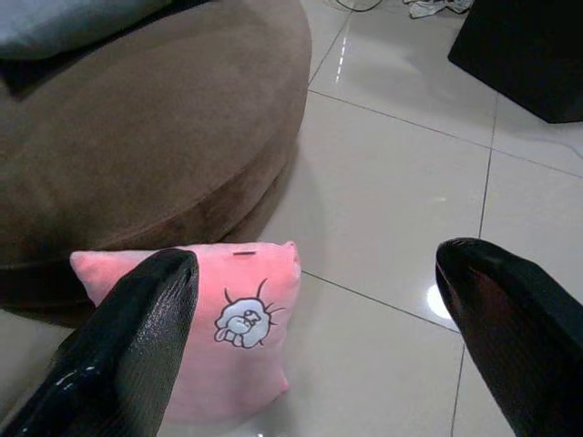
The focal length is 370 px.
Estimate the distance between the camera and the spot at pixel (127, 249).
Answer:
44.4 centimeters
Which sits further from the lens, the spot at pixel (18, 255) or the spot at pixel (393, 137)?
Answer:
the spot at pixel (393, 137)
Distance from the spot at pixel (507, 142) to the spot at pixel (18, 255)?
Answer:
113.2 centimeters
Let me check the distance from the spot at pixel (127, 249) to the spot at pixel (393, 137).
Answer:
79.4 centimeters
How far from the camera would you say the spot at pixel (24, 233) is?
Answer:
39.8 centimeters
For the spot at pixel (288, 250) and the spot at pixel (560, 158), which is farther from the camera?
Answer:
the spot at pixel (560, 158)
